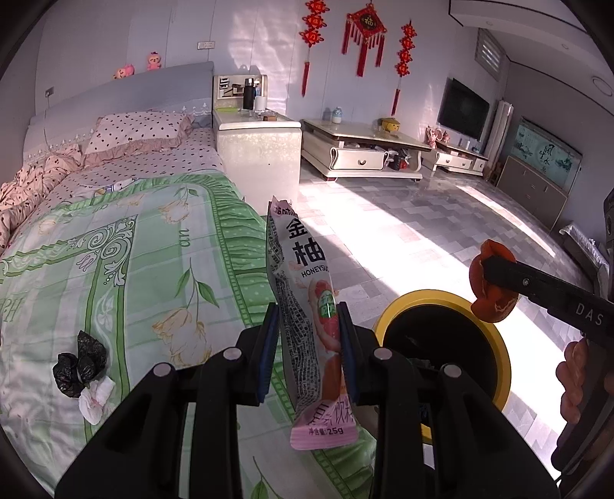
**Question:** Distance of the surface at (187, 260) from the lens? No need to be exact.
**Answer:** 410 mm

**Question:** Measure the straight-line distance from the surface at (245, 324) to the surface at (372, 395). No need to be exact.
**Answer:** 296 mm

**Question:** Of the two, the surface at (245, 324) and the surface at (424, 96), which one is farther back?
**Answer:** the surface at (424, 96)

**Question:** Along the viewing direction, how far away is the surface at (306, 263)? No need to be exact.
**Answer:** 119 mm

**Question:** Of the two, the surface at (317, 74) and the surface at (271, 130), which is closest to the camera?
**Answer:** the surface at (271, 130)

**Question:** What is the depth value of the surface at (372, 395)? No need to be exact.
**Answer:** 65 mm

